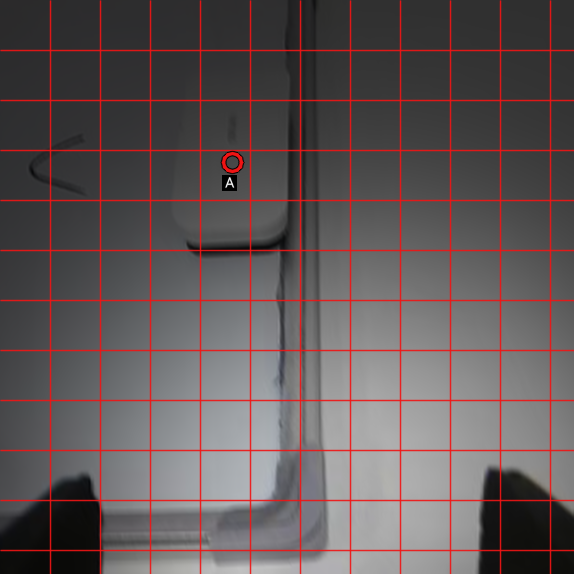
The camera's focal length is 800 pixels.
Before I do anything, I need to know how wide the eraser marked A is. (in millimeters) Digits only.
61
